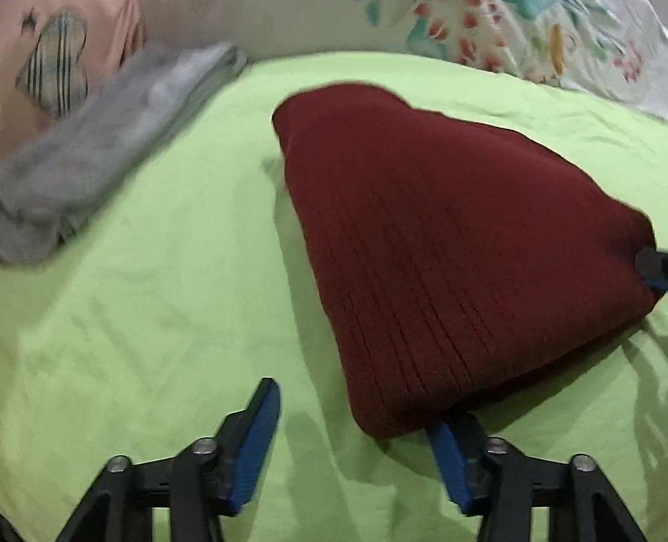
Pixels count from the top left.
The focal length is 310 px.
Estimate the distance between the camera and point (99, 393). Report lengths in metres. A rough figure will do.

The photo places point (99, 393) at a depth of 0.13 metres.

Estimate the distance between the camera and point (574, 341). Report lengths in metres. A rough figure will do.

The photo places point (574, 341) at a depth of 0.10 metres.

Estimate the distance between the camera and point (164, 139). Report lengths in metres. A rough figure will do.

The photo places point (164, 139) at a depth of 0.36 metres.

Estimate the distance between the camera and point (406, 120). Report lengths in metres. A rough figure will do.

The photo places point (406, 120) at a depth of 0.18 metres.

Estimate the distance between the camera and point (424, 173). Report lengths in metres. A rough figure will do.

The photo places point (424, 173) at a depth of 0.14 metres.

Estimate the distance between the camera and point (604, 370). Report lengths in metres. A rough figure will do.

The photo places point (604, 370) at a depth of 0.12 metres.

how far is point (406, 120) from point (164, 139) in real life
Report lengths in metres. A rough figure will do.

The real-world distance between point (164, 139) and point (406, 120) is approximately 0.34 metres.

